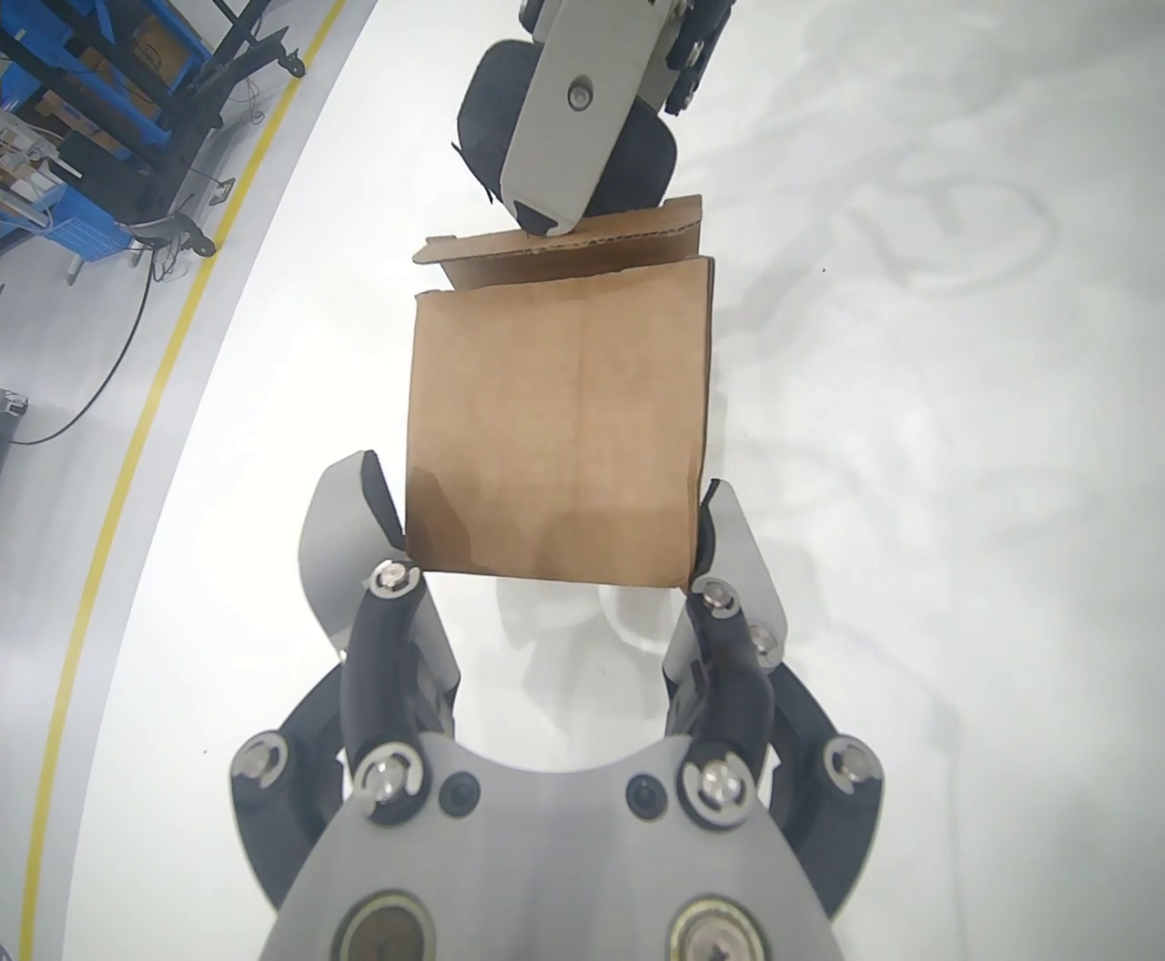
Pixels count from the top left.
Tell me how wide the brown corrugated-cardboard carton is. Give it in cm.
8.2

